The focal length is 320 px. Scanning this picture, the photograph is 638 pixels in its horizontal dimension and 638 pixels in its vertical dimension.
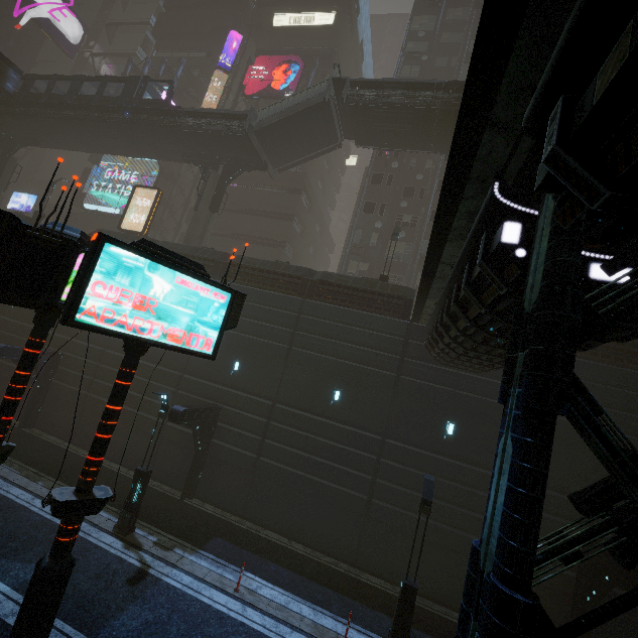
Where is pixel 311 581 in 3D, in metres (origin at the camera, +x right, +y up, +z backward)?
(-0.29, -10.69, -13.13)

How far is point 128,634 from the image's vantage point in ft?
28.9

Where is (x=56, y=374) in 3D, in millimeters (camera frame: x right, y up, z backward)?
(-17002, -3602, -20993)

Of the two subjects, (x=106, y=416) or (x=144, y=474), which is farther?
(x=144, y=474)

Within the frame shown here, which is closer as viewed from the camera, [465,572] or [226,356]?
[465,572]

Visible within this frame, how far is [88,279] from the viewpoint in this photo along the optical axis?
500 cm

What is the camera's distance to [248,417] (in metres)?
17.5

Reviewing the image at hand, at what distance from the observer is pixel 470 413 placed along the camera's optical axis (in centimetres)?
1535

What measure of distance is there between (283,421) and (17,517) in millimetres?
10814

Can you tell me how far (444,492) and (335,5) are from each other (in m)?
49.3

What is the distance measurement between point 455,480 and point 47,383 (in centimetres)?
2450

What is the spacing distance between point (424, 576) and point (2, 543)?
52.9ft

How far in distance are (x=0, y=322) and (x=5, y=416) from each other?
928 inches

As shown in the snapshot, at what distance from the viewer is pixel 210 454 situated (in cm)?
1754

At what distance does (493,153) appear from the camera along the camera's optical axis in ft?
16.4

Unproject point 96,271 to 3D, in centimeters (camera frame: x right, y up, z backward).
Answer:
(-350, 74, -509)

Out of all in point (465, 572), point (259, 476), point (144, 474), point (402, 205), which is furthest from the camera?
point (402, 205)

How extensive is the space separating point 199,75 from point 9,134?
2212cm

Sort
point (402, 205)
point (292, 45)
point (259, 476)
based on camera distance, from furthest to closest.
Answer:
point (292, 45), point (402, 205), point (259, 476)

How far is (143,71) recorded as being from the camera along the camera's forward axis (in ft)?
130

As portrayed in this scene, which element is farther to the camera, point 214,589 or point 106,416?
point 214,589

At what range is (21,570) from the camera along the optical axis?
32.4 ft

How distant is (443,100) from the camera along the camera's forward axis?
2021 cm
